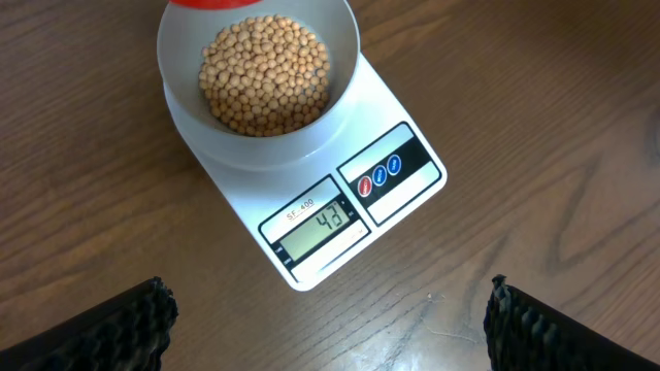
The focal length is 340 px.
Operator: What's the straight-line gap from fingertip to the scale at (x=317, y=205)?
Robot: 15.6cm.
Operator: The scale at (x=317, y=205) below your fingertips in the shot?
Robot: No.
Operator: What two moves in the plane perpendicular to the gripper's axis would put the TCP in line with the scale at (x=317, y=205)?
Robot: 1.1cm left; 5.1cm down.
